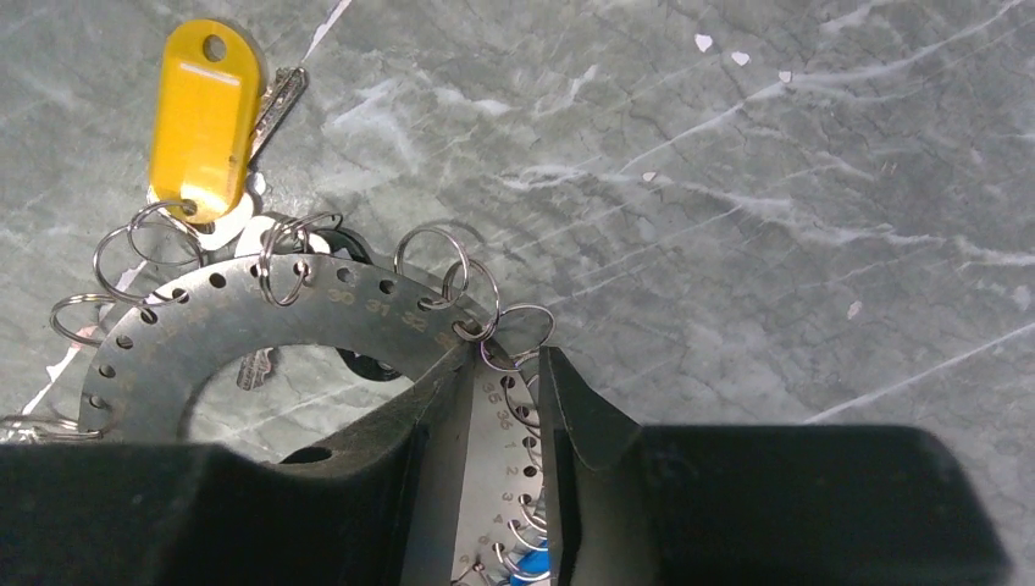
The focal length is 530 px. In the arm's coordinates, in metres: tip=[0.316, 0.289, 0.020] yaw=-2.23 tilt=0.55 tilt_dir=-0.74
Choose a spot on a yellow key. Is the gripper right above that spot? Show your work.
Yellow key: at (210, 90)
Spot straight below the gripper: (506, 342)
Gap right in the image ≈ -0.070 m
Gap up in the image ≈ 0.071 m
Image right, in the arm's axes = (cos(yaw), sin(yaw)) = (cos(-2.23), sin(-2.23)) = (-0.612, -0.790)
Image up, in the arm's axes = (-sin(yaw), cos(yaw)) = (0.790, -0.612)
Move = gap right × image right + gap up × image up = -0.070 × (-0.612, -0.790) + 0.071 × (0.790, -0.612) = (0.099, 0.012) m
Target = tip + move = (0.316, 0.289) + (0.099, 0.012) = (0.415, 0.301) m
Length of the move = √(0.099² + 0.012²) = 0.100 m
Lined up (within 0.02 m)? 0.100 ≥ 0.02, so no
